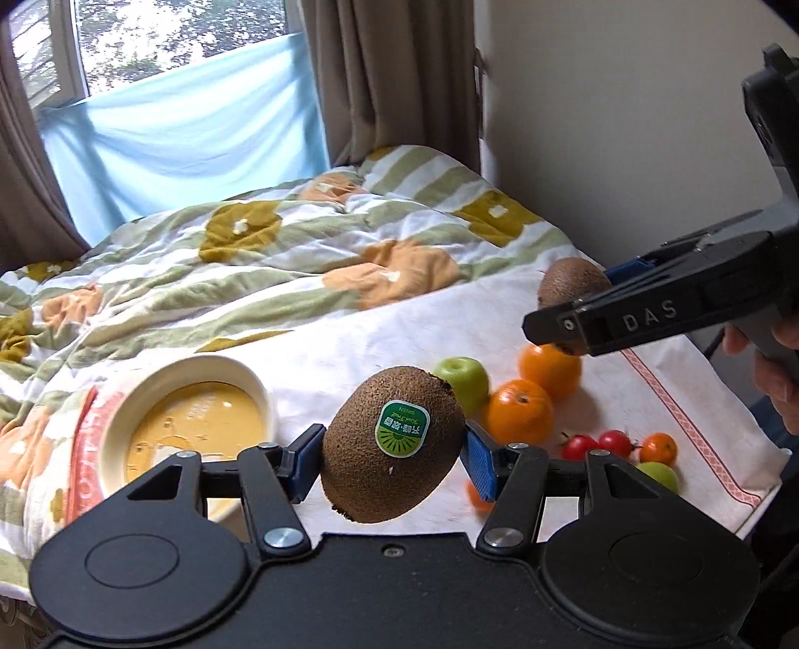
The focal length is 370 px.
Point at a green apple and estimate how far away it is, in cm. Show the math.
Pixel: (462, 377)
Edge pixels: (448, 358), (483, 404)
Size in pixels = √((483 - 448)² + (404 - 358)²) = 58 px
True size ≈ 4.9 cm
Depth = focal length × true size / size in pixels = 370 × 4.9 / 58 = 31.3 cm
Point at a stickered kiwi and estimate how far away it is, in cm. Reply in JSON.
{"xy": [392, 445], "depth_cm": 12.2}
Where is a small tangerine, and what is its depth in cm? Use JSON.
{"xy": [660, 447], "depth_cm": 25.0}
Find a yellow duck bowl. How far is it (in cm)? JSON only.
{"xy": [150, 398], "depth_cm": 33.5}
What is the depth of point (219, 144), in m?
1.19
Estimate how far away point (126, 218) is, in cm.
120.8
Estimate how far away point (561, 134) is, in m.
0.91
